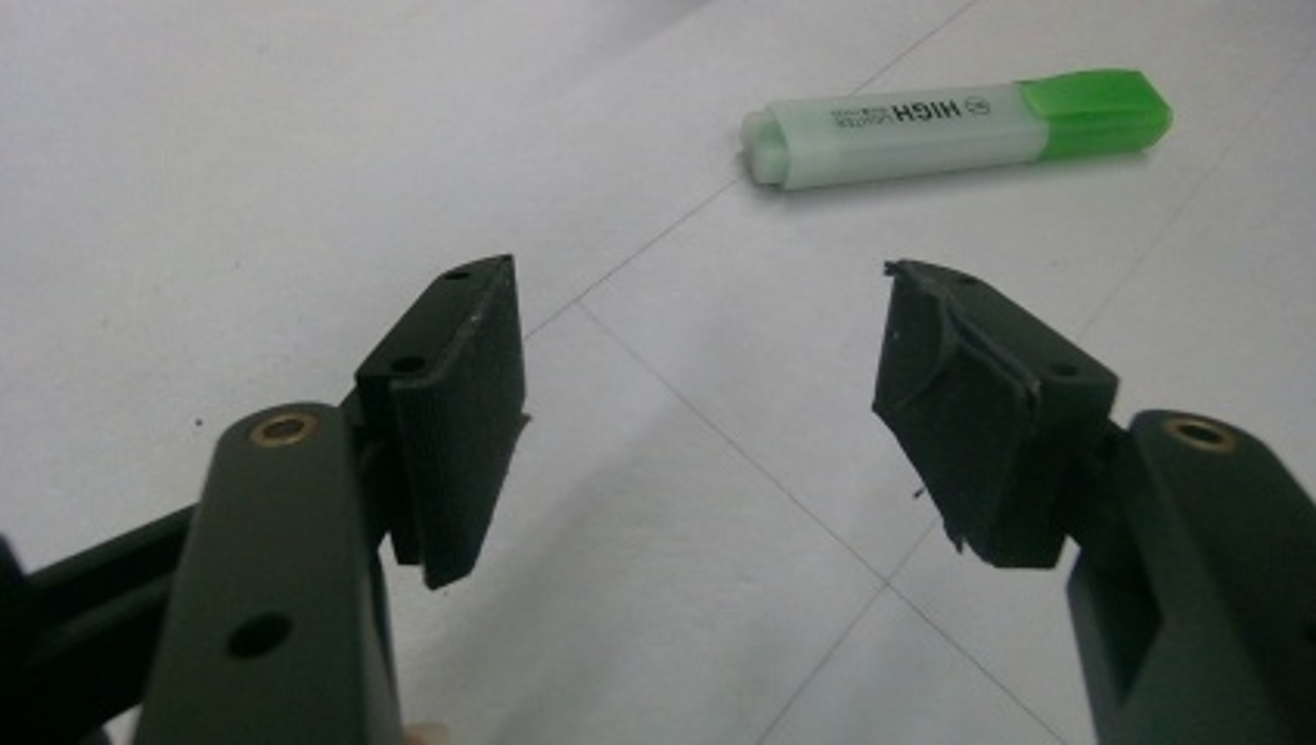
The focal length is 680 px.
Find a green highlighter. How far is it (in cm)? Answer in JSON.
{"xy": [957, 128], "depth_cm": 17.9}
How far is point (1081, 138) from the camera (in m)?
0.185
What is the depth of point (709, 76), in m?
0.204
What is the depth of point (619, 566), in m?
0.132
